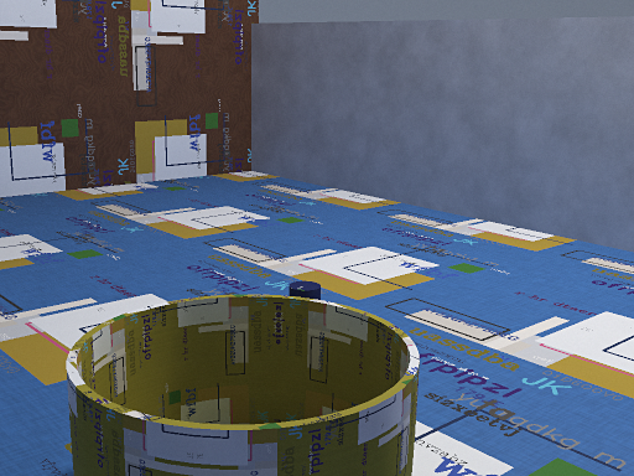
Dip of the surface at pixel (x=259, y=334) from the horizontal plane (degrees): 90
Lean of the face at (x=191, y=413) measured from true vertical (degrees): 2
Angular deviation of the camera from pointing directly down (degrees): 76
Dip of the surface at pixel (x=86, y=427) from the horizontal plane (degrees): 90
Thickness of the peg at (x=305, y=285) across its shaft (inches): 1.2
